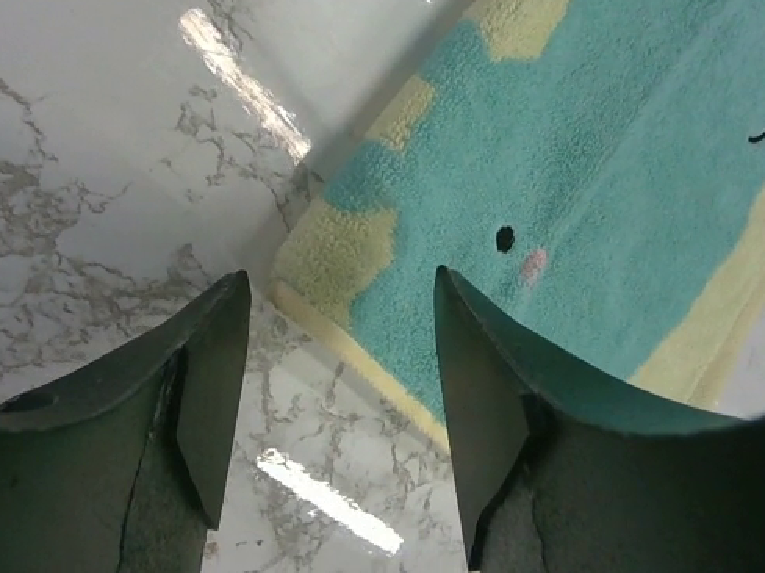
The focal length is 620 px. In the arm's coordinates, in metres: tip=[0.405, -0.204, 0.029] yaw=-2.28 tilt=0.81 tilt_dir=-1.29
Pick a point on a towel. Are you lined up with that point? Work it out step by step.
Towel: pixel (609, 147)
Going straight down, the gripper lands at: (322, 271)
Error right in the image ≈ 0.111 m
Error up in the image ≈ 0.023 m
Image right, in the arm's axes = (cos(yaw), sin(yaw)) = (cos(-2.28), sin(-2.28)) = (-0.651, -0.759)
Image up, in the arm's axes = (-sin(yaw), cos(yaw)) = (0.759, -0.651)
Move = error right * image right + error up * image up = 0.111 * (-0.651, -0.759) + 0.023 * (0.759, -0.651) = (-0.055, -0.099) m
Goal = tip + move = (0.405, -0.204) + (-0.055, -0.099) = (0.350, -0.303) m
Distance to move = sqrt((-0.055)^2 + (-0.099)^2) = 0.113 m
Lined up (within 0.02 m)? 0.113 >= 0.02, so no
